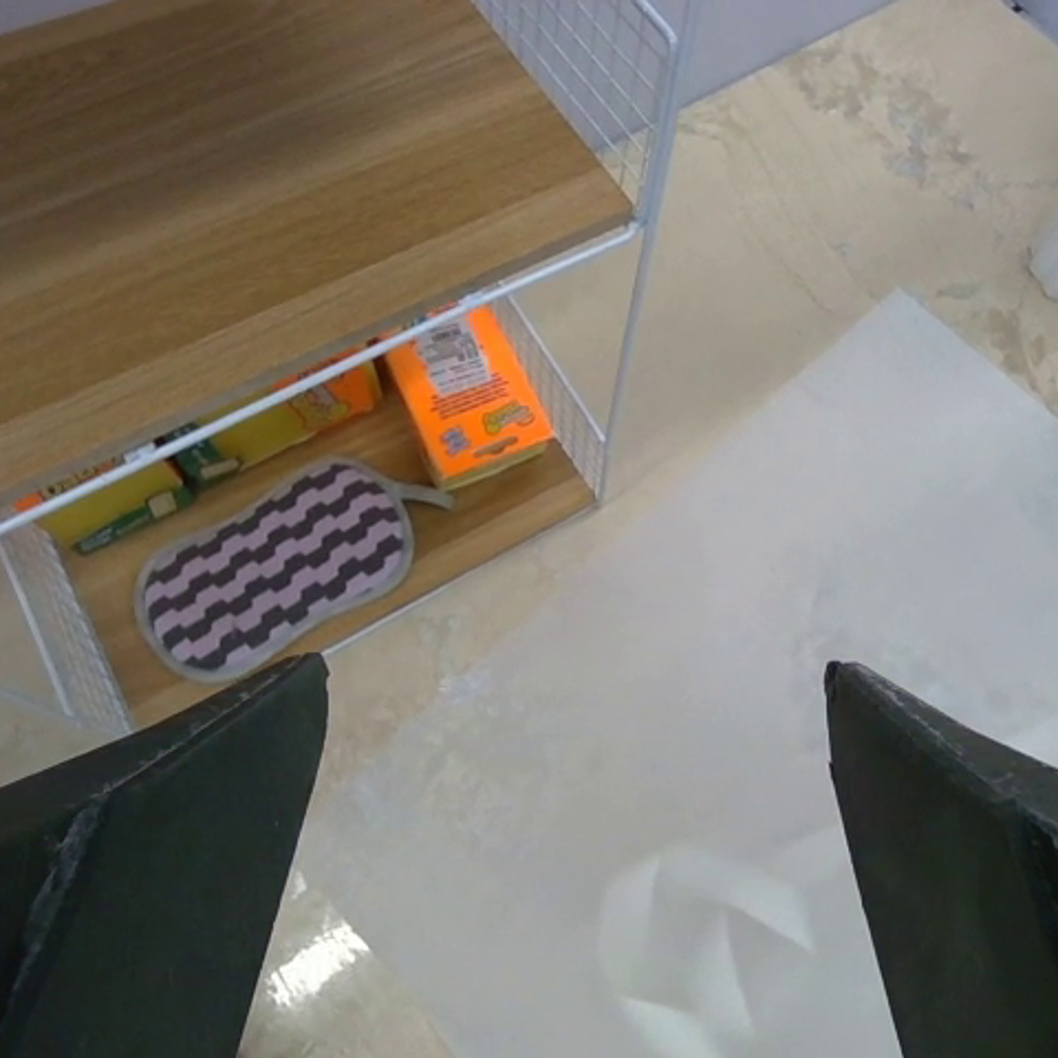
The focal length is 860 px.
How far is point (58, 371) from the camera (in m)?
0.275
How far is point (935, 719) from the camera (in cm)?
11.4
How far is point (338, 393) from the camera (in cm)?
51.3
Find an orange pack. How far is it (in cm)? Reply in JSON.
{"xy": [461, 380], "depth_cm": 50.9}
